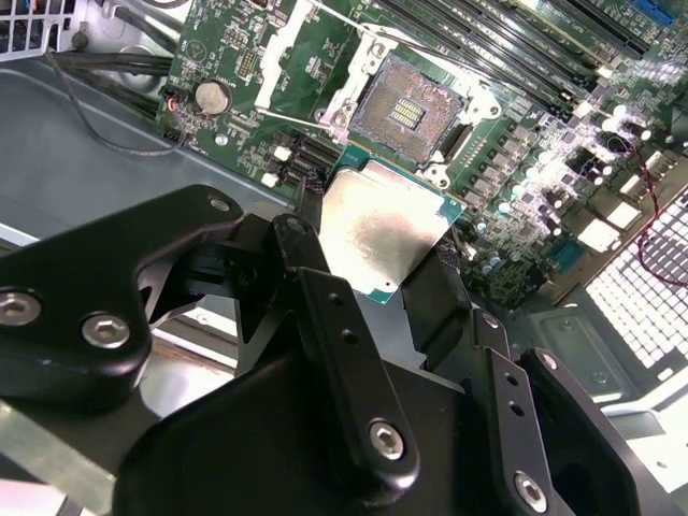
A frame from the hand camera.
**Not the pixel distance, the real one: how far is the silver-grey square cpu seen at (x=381, y=231) from the spot at pixel (x=380, y=254)? Use centimeters. Format: JSON**
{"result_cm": 0.9}

**Identify whichever of the silver-grey square cpu seen at (x=381, y=231) and the spot at pixel (x=582, y=66) lies farther from the camera. Format: JSON**
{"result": "spot at pixel (x=582, y=66)"}

**Camera-to-spot at pixel (x=256, y=85) range? Use centimeters. Format: JSON**
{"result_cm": 26.6}

**I'd like the distance from the camera to the spot at pixel (x=347, y=77). Use centimeters. Format: JSON**
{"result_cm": 25.8}

